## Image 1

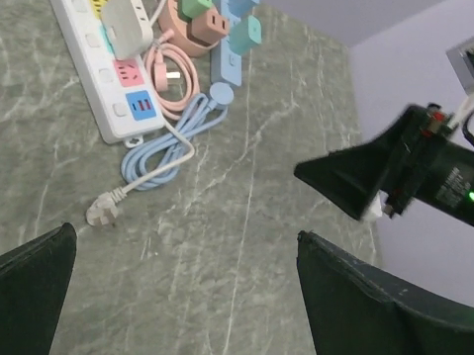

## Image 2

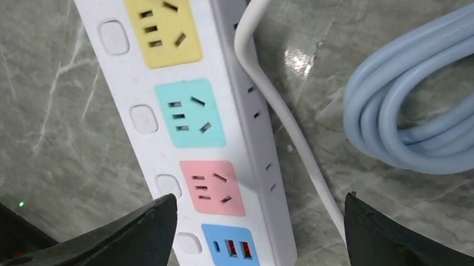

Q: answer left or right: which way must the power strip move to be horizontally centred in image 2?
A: Right
